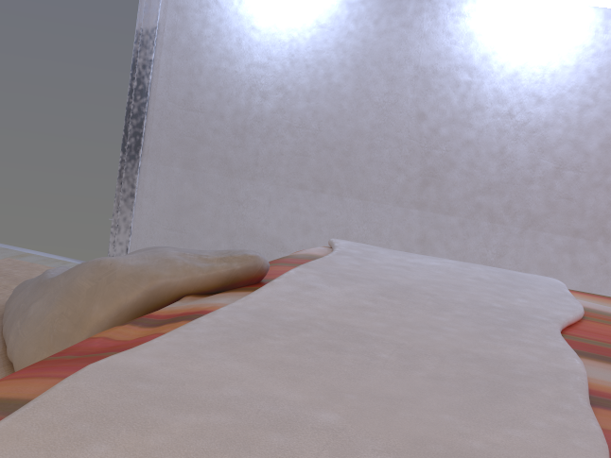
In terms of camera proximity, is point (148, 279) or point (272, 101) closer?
point (148, 279)

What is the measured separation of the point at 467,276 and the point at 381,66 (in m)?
1.72

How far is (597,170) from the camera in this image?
302 cm

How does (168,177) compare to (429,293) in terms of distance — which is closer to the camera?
(429,293)

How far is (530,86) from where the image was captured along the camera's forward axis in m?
3.05

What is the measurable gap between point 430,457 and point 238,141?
2.74m

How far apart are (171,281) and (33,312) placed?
239 mm

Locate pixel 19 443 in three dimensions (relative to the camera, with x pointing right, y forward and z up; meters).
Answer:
(-0.21, 0.63, -0.16)

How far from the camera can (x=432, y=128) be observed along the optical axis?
316 centimetres

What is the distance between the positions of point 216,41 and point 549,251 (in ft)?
5.03

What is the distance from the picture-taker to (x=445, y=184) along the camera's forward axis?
3.16 metres

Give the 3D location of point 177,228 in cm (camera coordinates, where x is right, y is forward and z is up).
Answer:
(-53, 347, 0)

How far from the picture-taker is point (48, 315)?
1.34 meters

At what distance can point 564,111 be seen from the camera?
303 centimetres

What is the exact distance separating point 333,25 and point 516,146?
84 cm

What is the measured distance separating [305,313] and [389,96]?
7.05 feet

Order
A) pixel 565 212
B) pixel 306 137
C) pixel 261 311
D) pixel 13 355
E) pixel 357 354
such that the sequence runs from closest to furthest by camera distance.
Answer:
pixel 357 354
pixel 261 311
pixel 13 355
pixel 565 212
pixel 306 137

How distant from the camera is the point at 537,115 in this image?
3.05 metres

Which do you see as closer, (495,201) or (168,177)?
(495,201)

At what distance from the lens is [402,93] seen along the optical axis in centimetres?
318

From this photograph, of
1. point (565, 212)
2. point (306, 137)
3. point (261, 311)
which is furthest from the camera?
point (306, 137)

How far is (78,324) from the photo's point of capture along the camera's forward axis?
4.33ft

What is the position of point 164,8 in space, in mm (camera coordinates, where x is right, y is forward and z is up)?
(-574, 3401, 899)
